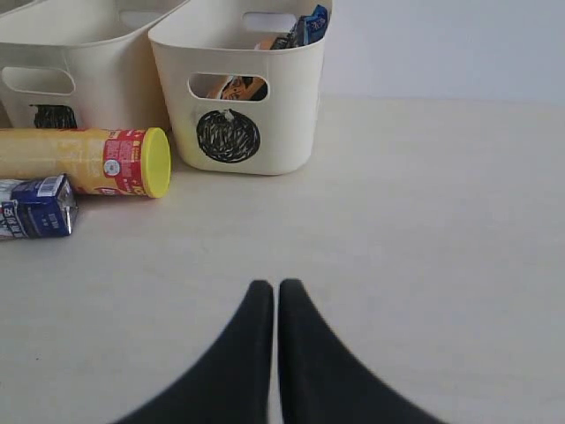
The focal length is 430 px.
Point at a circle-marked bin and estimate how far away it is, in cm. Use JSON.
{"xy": [203, 40], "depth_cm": 58.4}
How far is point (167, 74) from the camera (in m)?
0.428
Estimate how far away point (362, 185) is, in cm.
46.9
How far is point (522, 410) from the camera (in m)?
0.270
